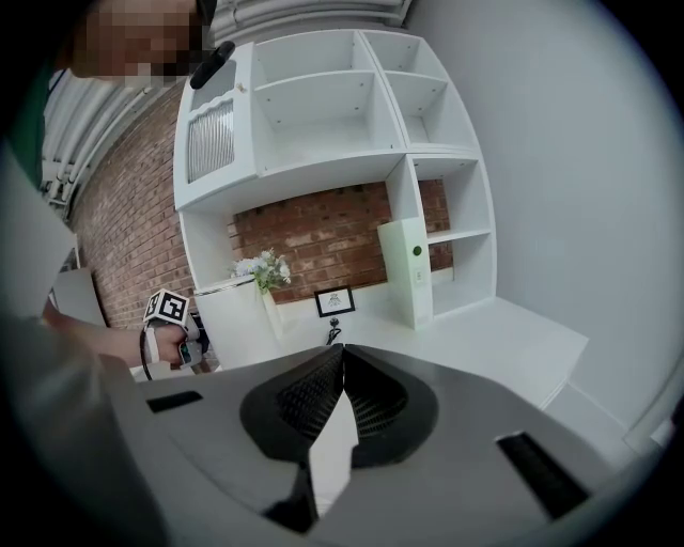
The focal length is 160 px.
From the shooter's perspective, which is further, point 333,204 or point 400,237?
point 333,204

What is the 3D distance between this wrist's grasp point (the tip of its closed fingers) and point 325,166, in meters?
0.442

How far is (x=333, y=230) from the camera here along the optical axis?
2.335ft

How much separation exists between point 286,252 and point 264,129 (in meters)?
0.501

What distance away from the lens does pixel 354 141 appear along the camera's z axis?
576 millimetres

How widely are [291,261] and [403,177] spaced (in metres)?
0.567

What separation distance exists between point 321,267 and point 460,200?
66.1cm

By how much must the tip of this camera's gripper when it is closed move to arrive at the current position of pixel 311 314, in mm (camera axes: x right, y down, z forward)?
(-131, 155, 581)

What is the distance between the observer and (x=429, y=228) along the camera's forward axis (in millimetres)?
736

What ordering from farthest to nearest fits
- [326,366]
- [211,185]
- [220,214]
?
1. [220,214]
2. [211,185]
3. [326,366]

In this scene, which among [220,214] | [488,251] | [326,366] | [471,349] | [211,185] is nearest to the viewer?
[326,366]

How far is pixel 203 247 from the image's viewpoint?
1.484 feet

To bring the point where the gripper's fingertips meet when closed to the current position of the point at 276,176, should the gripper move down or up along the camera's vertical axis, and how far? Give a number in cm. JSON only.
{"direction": "up", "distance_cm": 30.1}

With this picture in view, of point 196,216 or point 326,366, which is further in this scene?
point 196,216

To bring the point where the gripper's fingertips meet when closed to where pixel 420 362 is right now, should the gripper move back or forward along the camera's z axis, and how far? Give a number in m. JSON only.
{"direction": "back", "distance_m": 0.031}

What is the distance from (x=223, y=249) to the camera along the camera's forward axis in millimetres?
570

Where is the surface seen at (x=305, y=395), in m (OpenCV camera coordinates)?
(-0.018, 0.063, 0.065)

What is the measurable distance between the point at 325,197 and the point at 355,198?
0.134m

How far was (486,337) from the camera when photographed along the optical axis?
1.070 ft

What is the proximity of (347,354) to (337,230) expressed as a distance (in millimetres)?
656

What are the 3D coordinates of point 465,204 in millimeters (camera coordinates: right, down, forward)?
(473, -242, 512)

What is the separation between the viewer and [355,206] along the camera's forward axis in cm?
69.8

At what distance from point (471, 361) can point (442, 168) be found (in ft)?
1.967

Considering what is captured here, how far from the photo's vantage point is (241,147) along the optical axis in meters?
0.329

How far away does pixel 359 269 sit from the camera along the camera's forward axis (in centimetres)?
75.1

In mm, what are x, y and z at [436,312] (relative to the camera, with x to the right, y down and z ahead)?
(315, 152, 489)

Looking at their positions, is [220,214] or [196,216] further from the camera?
[220,214]
